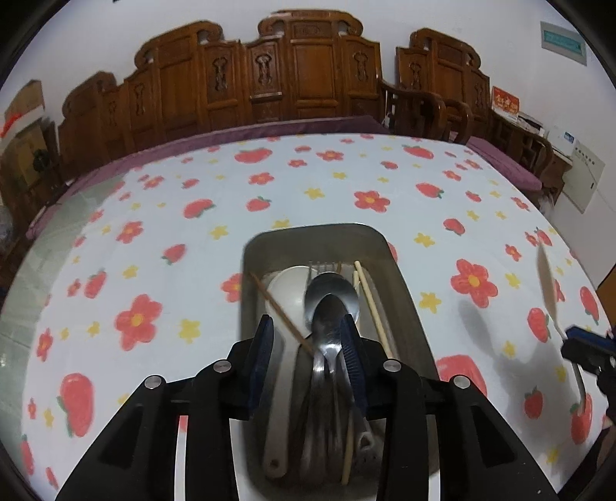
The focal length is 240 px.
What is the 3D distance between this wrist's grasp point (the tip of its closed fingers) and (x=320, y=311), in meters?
0.038

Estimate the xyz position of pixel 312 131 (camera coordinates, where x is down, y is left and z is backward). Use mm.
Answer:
(-534, -20, -869)

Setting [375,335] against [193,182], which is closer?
[375,335]

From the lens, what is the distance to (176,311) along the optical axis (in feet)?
0.702

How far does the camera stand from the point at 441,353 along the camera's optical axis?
178mm

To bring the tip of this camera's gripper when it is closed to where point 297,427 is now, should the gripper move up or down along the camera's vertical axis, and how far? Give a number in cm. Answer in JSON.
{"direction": "down", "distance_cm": 8.3}

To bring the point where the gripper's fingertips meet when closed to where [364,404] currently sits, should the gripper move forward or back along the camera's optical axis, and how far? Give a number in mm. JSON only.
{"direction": "back", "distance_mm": 63}

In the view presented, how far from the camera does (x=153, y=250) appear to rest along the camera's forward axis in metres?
0.275

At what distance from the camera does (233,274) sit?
0.245 metres

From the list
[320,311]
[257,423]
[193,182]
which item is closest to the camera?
[257,423]

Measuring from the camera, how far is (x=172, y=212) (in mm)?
331

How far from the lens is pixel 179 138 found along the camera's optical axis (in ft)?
3.249

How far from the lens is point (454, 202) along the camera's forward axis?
0.335 meters

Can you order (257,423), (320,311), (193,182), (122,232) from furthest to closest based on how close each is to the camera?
(193,182) → (122,232) → (320,311) → (257,423)

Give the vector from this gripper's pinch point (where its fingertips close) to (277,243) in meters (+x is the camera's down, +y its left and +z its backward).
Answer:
(-0.052, 0.027, -0.082)

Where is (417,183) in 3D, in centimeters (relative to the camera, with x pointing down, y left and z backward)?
(-13.9, -19.3, -37.0)

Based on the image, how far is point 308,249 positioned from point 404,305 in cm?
10.3

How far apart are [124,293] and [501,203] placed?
0.648 metres

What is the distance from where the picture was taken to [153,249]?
0.276 meters

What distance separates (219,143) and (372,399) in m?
1.007

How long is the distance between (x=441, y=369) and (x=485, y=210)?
314 mm

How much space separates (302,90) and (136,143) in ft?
3.126

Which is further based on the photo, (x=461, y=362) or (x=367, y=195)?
(x=367, y=195)

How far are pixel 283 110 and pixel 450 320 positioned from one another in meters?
1.156

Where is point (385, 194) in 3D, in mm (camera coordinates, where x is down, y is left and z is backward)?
(-104, -121, -343)

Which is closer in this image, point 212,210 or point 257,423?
point 257,423

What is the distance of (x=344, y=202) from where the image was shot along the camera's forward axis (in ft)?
1.074
